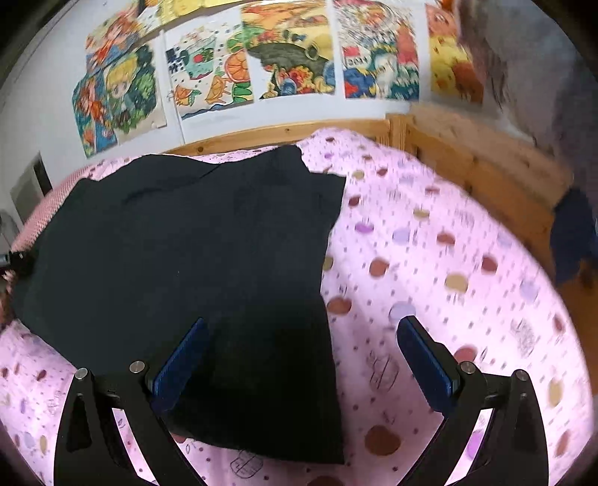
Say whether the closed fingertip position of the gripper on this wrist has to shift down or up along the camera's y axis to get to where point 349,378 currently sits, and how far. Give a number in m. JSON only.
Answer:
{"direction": "down", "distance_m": 0.036}

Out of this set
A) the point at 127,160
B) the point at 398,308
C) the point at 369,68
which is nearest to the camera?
the point at 398,308

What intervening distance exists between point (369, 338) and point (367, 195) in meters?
0.174

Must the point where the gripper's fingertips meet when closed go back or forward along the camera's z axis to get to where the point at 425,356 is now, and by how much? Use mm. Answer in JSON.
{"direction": "back", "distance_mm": 57}

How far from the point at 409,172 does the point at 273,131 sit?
1.496ft

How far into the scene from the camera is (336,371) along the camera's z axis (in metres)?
0.121

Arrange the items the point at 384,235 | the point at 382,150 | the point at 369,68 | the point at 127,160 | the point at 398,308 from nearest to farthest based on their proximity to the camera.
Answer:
1. the point at 398,308
2. the point at 384,235
3. the point at 382,150
4. the point at 127,160
5. the point at 369,68

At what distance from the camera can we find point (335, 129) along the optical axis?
1.496ft

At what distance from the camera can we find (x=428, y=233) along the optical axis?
184 millimetres

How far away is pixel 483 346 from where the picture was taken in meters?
0.099

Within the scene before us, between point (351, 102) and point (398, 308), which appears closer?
point (398, 308)

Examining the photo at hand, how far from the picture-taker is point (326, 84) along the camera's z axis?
1.818 feet

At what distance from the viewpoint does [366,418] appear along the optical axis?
9.4 cm

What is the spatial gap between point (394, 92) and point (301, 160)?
21.24 inches

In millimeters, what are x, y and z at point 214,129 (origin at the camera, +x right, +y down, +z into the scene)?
(-283, -400, 638)

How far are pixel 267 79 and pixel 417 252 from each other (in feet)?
2.186

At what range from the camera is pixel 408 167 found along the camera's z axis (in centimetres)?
29.9

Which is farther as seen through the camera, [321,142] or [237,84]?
[237,84]

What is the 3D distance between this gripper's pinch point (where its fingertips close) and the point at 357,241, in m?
0.098

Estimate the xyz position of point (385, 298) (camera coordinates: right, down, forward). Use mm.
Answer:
(58, 33, 149)

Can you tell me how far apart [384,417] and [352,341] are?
5.3 centimetres

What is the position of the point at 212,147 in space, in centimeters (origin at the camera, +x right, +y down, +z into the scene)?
(-27.5, -32.2, 62.2)

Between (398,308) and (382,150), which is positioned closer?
(398,308)

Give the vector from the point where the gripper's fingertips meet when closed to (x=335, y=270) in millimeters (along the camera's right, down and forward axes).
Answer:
(26, -21, 53)

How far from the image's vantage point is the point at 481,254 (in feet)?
0.489

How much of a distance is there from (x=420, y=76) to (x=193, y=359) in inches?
33.48

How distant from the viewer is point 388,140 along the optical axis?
1.966ft
